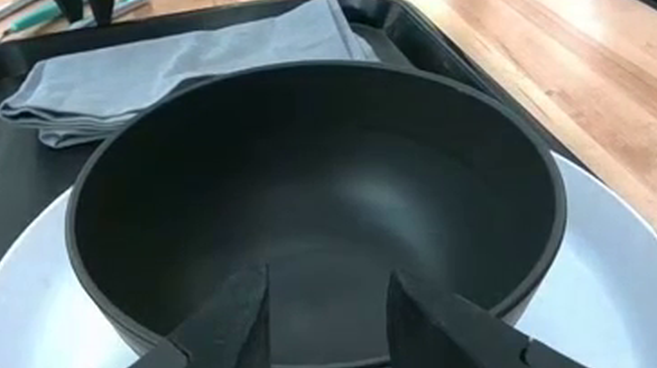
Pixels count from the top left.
### Side offset from my fingertips to the white plate at [632, 291] (m)? Use a full sentence.
The left-right offset of the white plate at [632, 291] with respect to the end effector is 0.119 metres to the right.

### After going 0.088 metres forward, am I still short of the black bowl at [316, 228]?
Yes

### Distance the end effector must still advance to come level with the white plate at [632, 291] (m)? Use a full sentence.
In the gripper's forward direction, the gap from the tips to the white plate at [632, 291] measures 0.089 metres.

